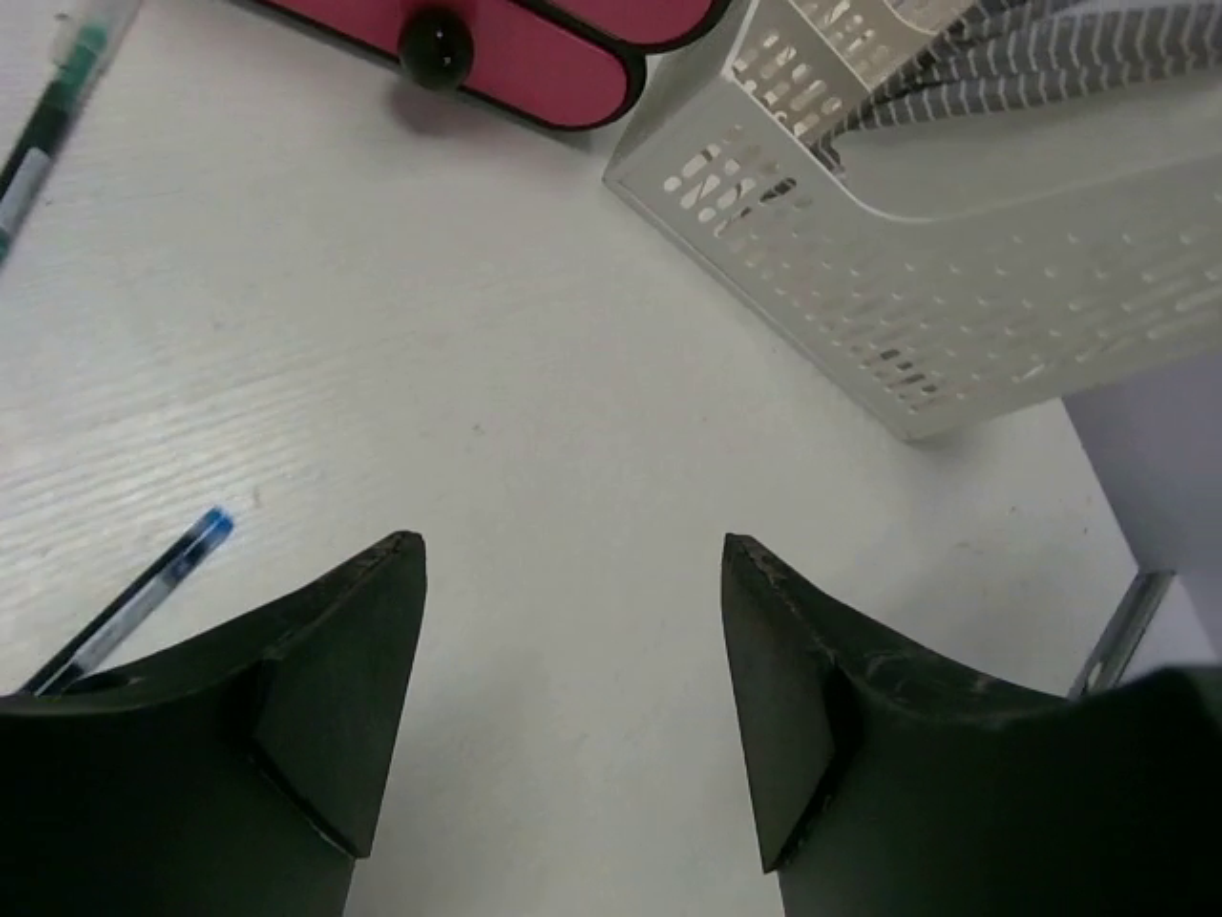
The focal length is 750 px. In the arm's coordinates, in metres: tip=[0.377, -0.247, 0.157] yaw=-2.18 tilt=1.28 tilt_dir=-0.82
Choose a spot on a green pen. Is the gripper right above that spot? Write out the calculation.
Green pen: at (90, 37)
Where the gripper would land: (343, 623)
Offset right in the image ≈ -0.113 m
Offset up in the image ≈ 0.192 m
Image right, in the arm's axes = (cos(yaw), sin(yaw)) = (cos(-2.18), sin(-2.18)) = (-0.572, -0.820)
Image up, in the arm's axes = (-sin(yaw), cos(yaw)) = (0.820, -0.572)
Move = offset right × image right + offset up × image up = -0.113 × (-0.572, -0.820) + 0.192 × (0.820, -0.572) = (0.222, -0.017) m
Goal = tip + move = (0.377, -0.247) + (0.222, -0.017) = (0.599, -0.264) m
Distance to move = √(0.222² + (-0.017)²) = 0.223 m
Lined up (within 0.02 m)? 0.223 ≥ 0.02, so no
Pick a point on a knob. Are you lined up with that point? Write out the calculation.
Knob: at (434, 39)
Where the gripper would land: (343, 623)
Offset right in the image ≈ -0.006 m (as if seen from straight overhead; perspective puts the point's pixel right of the landing spot)
Offset up in the image ≈ 0.220 m
Image right, in the arm's axes = (cos(yaw), sin(yaw)) = (cos(-2.18), sin(-2.18)) = (-0.572, -0.820)
Image up, in the arm's axes = (-sin(yaw), cos(yaw)) = (0.820, -0.572)
Move = offset right × image right + offset up × image up = -0.006 × (-0.572, -0.820) + 0.220 × (0.820, -0.572) = (0.184, -0.121) m
Goal = tip + move = (0.377, -0.247) + (0.184, -0.121) = (0.561, -0.368) m
Distance to move = √(0.184² + (-0.121)²) = 0.220 m
Lined up (within 0.02 m)? 0.220 ≥ 0.02, so no
